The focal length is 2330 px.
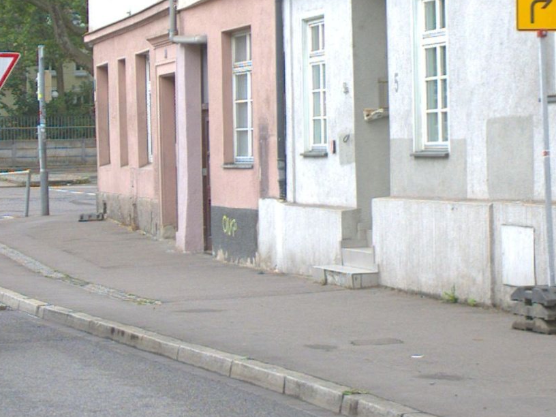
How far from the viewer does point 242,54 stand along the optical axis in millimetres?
31744

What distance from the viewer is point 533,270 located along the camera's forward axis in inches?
802

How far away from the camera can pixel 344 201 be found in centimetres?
2718

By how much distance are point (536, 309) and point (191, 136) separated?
16310mm

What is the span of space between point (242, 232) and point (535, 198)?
1158 centimetres

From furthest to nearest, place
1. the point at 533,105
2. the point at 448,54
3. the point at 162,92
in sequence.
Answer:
the point at 162,92, the point at 448,54, the point at 533,105

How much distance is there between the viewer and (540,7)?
18043 mm

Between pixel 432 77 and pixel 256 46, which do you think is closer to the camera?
pixel 432 77

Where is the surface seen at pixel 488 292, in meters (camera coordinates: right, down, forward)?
(1.92, 0.76, 21.36)

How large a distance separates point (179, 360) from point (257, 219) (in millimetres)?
12482

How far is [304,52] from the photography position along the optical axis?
2867 cm

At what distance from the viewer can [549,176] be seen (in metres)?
20.2

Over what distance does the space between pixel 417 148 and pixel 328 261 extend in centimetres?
338

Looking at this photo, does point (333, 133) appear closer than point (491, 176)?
No

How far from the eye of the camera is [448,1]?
2340 cm

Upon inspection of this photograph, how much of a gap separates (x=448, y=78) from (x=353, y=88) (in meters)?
3.32

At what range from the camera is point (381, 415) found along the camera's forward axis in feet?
44.9

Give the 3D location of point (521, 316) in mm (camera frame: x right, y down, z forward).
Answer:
(2138, 945, 20633)

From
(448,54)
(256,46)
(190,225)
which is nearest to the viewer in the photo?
(448,54)

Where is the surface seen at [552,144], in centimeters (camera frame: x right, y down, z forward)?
(235, -55, 2009)

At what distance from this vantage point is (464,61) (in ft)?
75.6

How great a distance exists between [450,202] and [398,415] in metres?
9.91

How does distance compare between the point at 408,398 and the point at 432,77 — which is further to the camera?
the point at 432,77
